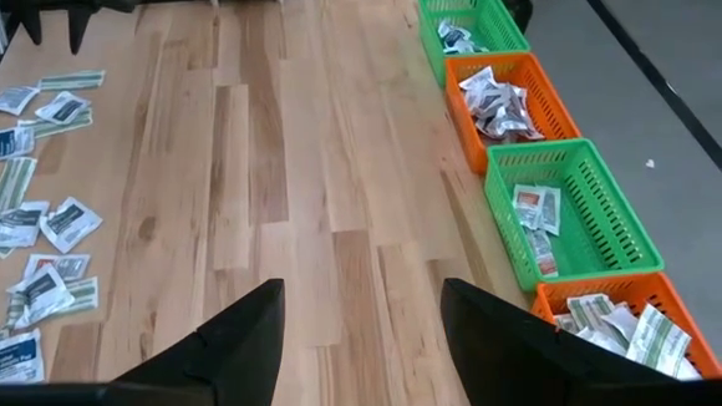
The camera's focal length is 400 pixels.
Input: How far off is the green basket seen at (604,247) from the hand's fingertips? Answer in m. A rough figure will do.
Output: 0.39 m
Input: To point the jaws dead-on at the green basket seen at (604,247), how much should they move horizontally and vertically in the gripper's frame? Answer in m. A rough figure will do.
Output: right 0.26 m, down 0.10 m
